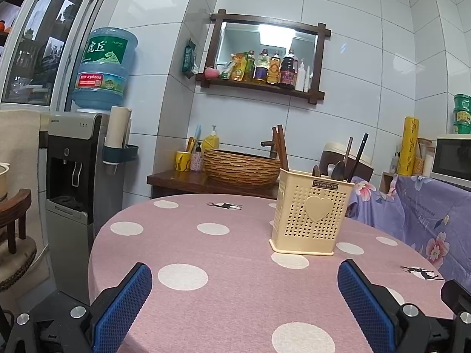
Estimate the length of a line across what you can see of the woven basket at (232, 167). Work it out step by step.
Real size ≈ 13.1 cm
Opposite edges: (238, 184), (243, 153)
Size in the image = √((243 - 238)² + (184 - 153)²) = 31 px
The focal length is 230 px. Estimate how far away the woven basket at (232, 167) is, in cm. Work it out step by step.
Distance = focal length × real size / size in the image = 230 × 13.1 / 31 = 97.2 cm
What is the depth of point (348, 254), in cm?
46.5
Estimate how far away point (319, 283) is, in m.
0.337
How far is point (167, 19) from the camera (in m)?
0.872
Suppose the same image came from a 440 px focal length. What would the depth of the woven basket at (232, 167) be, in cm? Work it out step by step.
Distance = focal length × real size / size in the image = 440 × 13.1 / 31 = 185.9 cm
